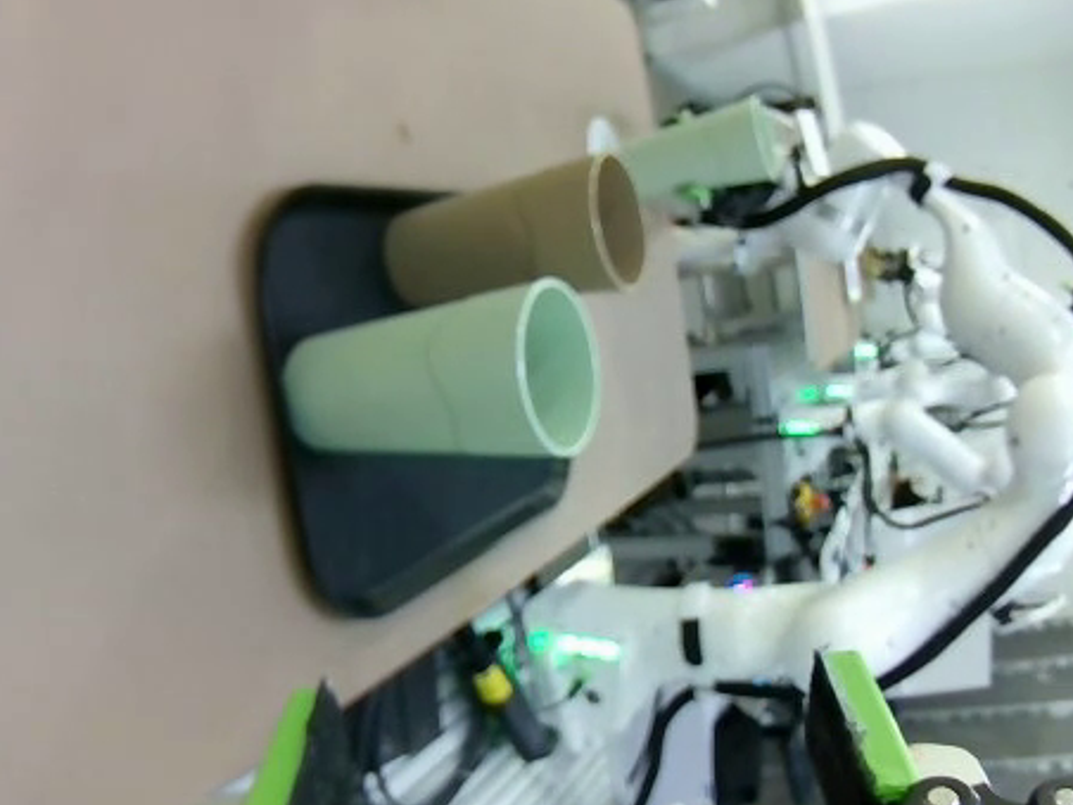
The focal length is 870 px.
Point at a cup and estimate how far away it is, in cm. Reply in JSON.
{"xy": [492, 374], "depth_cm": 38.9}
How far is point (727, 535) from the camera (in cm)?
243.8
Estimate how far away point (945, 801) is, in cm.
10.0
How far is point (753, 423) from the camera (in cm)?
229.3
